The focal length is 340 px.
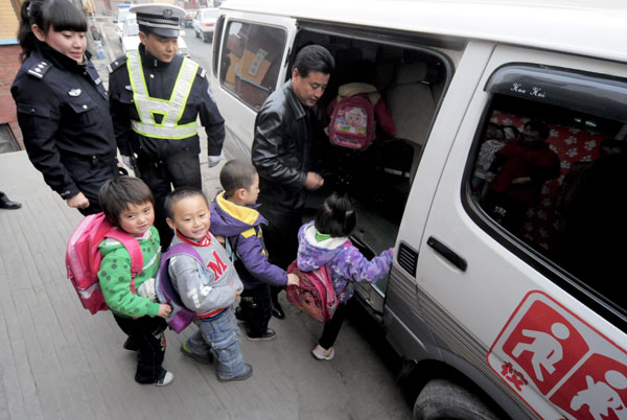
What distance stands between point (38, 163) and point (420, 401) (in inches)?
95.1

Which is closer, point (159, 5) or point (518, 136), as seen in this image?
point (518, 136)

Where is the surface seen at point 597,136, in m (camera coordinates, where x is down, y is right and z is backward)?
(-0.22, 0.85, -1.02)

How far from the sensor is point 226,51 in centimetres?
350

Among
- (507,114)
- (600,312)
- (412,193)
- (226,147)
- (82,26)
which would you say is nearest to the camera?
(600,312)

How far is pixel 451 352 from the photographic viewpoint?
1469 mm

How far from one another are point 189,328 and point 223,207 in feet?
3.99

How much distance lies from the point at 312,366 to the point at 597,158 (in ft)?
6.24

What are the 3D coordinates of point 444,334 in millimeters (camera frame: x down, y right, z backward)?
(544, 571, -1476)

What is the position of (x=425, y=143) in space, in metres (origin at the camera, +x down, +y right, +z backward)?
(-0.28, 0.48, -1.45)

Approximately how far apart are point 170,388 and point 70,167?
1.50m

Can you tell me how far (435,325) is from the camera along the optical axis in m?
1.52

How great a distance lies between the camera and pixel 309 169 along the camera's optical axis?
93.7 inches

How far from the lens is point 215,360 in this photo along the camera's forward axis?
2223mm

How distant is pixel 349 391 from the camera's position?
2.10 metres

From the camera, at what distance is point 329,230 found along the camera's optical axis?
1.71m

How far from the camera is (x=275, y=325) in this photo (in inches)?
99.0

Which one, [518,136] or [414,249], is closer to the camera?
[518,136]

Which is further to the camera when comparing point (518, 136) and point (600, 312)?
point (518, 136)

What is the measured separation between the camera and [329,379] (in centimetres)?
216

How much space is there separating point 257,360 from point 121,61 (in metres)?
2.25

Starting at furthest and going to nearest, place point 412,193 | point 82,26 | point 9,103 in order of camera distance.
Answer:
point 9,103, point 82,26, point 412,193

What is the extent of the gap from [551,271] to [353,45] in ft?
8.10
